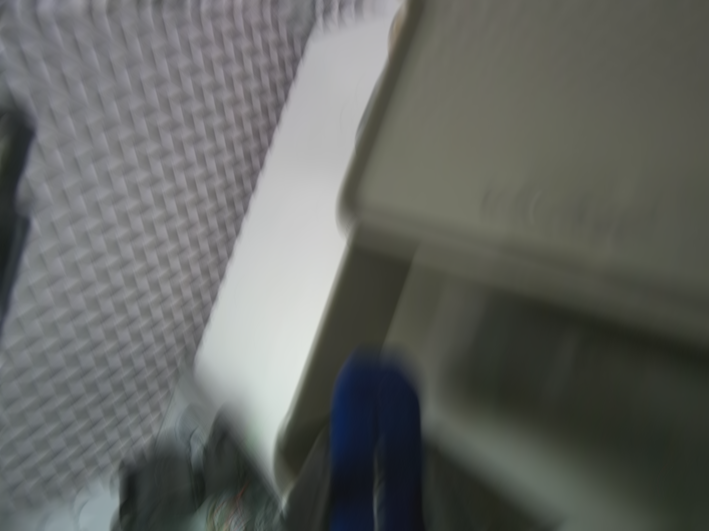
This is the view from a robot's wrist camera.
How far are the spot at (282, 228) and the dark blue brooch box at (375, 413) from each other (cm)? The distance is about 47 cm.
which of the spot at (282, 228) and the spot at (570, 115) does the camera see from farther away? Farther: the spot at (282, 228)
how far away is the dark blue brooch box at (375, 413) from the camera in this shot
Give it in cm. About 8 cm from the camera.
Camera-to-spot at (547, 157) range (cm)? 9 cm.
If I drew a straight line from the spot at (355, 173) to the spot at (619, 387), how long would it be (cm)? Somewhere around 13 cm.
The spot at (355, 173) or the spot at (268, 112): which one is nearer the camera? The spot at (355, 173) is nearer the lens.
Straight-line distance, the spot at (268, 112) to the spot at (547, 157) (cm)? The distance is about 66 cm.
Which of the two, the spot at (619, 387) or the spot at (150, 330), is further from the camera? The spot at (150, 330), it's more distant.
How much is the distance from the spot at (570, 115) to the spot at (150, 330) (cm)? Roughly 70 cm in a straight line.
